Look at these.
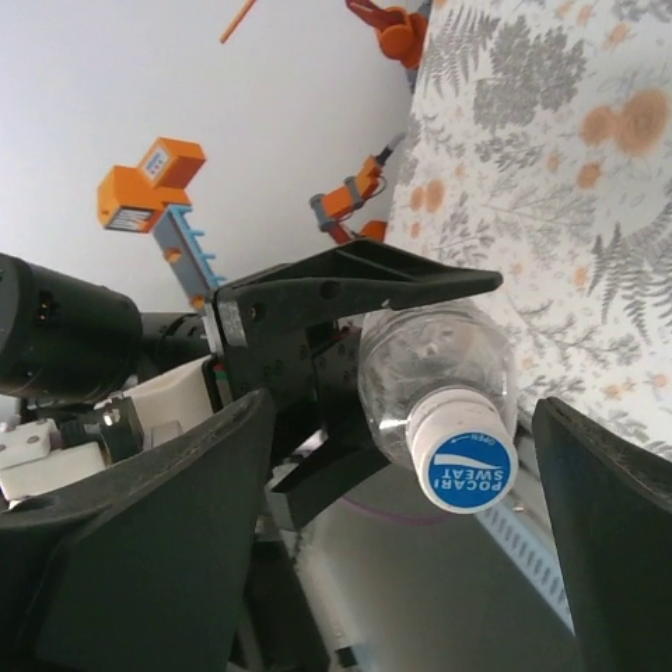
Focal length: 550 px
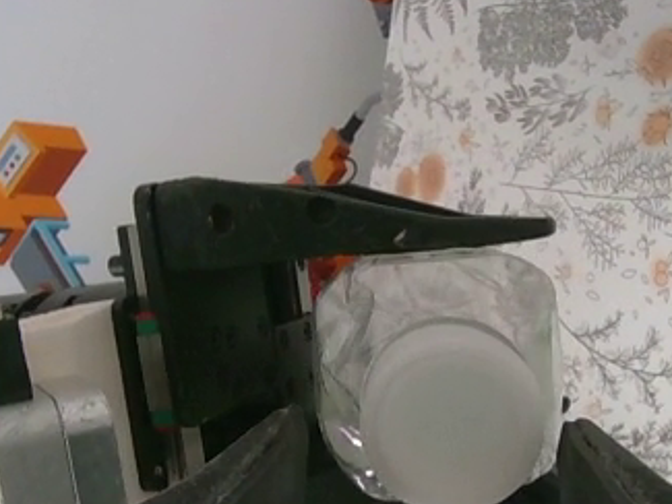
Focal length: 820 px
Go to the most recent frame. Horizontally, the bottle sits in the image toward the right.
